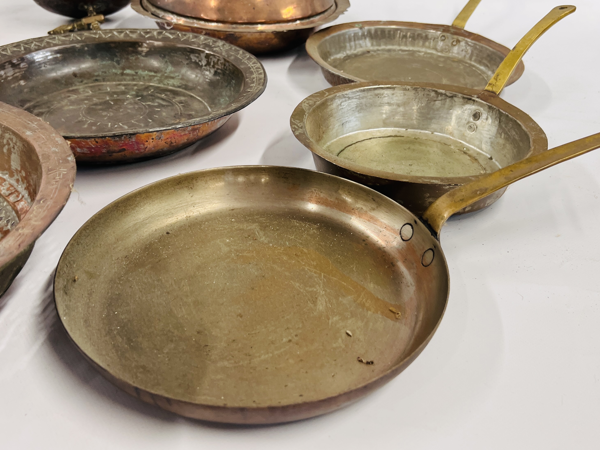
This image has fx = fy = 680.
The depth of the tarnished brass handle at pixel <545, 162> is 0.510 m.
Seen from the camera, the copper saucepan at pixel <267, 287> lies at a depth of 0.489 m.
The z-distance from the camera to the pan rim lip at pixel <291, 406> is 0.370 m.
